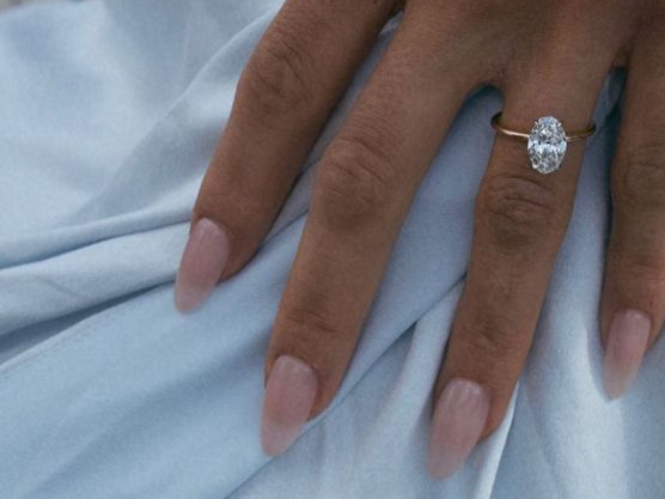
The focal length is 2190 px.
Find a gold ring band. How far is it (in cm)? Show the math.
Pixel: (529, 131)
Opposite edges: (492, 127), (595, 131)
Apparent span = √((595 - 492)² + (131 - 127)²) = 103 px
Actual span ≈ 1.9 cm
Depth = focal length · actual span / apparent span = 2190 · 1.9 / 103 = 40.4 cm
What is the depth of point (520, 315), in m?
0.397
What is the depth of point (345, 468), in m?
0.398
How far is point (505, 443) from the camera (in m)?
0.402
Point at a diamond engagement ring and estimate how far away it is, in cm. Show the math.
Pixel: (543, 140)
Opposite edges: (492, 127), (590, 137)
Apparent span = √((590 - 492)² + (137 - 127)²) = 99 px
Actual span ≈ 1.8 cm
Depth = focal length · actual span / apparent span = 2190 · 1.8 / 99 = 39.8 cm
